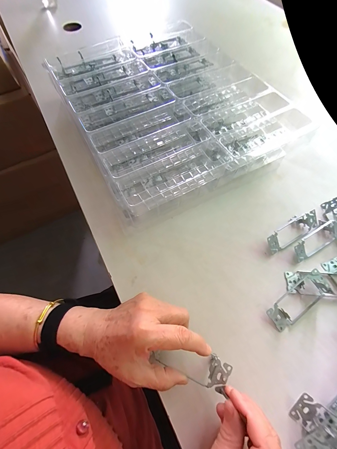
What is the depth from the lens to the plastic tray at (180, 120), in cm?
42.0
